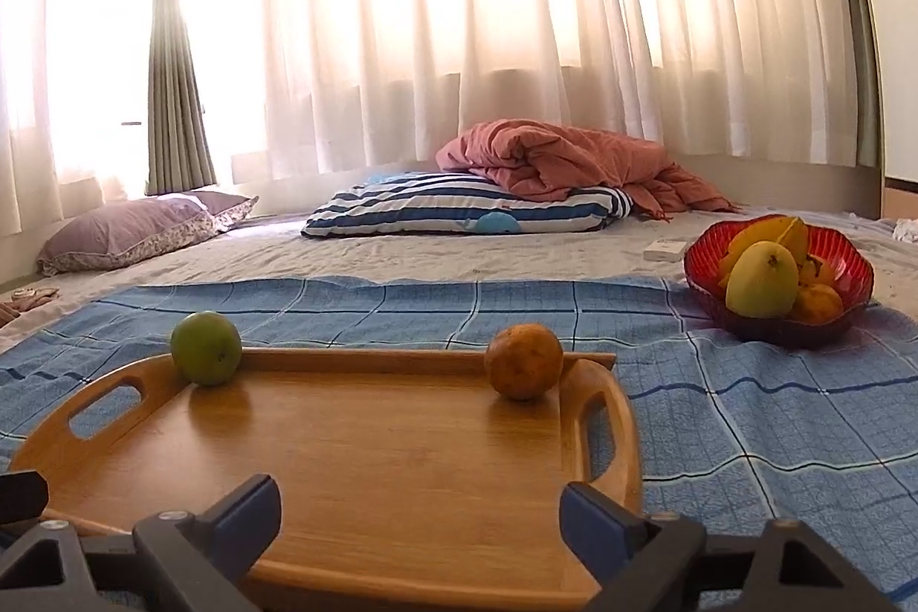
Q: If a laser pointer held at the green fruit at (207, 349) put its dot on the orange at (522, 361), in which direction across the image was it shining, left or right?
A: Right
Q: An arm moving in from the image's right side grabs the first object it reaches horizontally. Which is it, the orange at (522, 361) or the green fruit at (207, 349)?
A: The orange
